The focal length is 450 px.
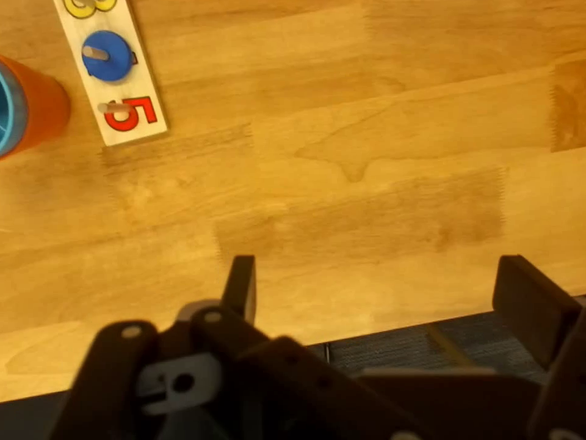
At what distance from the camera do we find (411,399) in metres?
0.087

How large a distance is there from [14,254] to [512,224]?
462 millimetres

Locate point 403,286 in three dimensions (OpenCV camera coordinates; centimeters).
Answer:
(10.7, 6.5, 43.3)

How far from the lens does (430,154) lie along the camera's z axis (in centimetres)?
40.4

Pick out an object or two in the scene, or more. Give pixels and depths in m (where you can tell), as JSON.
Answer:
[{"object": "wooden peg board", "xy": [114, 88], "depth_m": 0.369}, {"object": "blue disc", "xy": [117, 60], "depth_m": 0.355}, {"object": "yellow numeral", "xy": [81, 10]}, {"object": "wooden table", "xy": [364, 213], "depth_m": 0.415}, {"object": "orange cup", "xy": [46, 101], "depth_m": 0.339}]

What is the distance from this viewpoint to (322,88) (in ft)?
1.269

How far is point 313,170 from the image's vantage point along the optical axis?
40.3cm

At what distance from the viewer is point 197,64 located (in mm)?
378

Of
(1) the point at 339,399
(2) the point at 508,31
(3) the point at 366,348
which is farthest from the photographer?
(3) the point at 366,348

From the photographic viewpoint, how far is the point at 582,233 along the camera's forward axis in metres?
0.427

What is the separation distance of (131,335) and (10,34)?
1.217ft

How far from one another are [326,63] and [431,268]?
214mm

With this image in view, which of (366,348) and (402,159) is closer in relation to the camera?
(402,159)

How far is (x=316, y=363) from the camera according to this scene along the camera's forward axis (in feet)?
0.291

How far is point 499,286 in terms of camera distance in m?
0.159

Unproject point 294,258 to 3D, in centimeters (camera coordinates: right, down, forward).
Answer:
(0.2, 3.7, 42.2)

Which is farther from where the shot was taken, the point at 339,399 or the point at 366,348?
the point at 366,348

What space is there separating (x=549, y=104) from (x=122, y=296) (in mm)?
427
